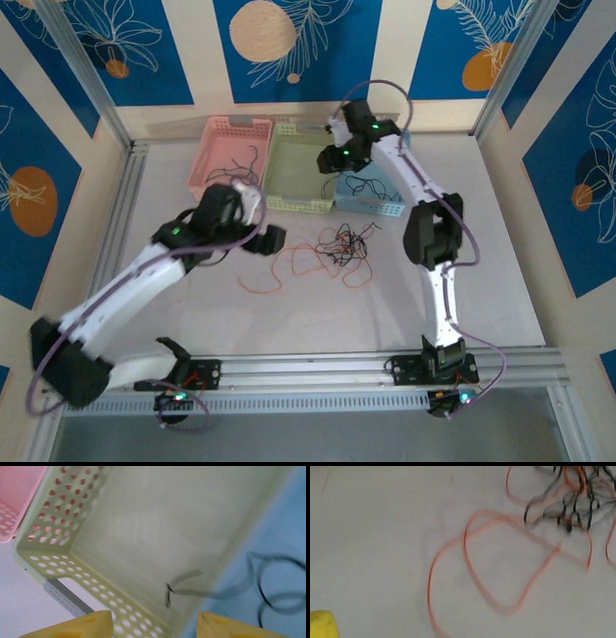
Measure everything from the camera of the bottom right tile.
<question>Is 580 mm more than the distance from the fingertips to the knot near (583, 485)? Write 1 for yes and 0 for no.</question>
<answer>1</answer>
